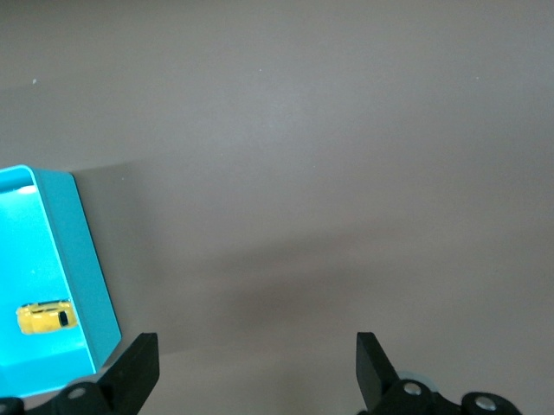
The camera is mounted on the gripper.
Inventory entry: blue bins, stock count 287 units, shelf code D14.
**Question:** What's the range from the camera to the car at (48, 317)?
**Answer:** about 529 mm

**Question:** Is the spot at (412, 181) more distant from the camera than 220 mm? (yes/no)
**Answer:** yes

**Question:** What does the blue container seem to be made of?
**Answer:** It seems to be made of plastic.

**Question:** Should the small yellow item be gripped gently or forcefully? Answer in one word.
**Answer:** Gently

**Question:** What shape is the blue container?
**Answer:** It looks rectangular with rounded corners.

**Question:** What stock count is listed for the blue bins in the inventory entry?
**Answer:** 287 units

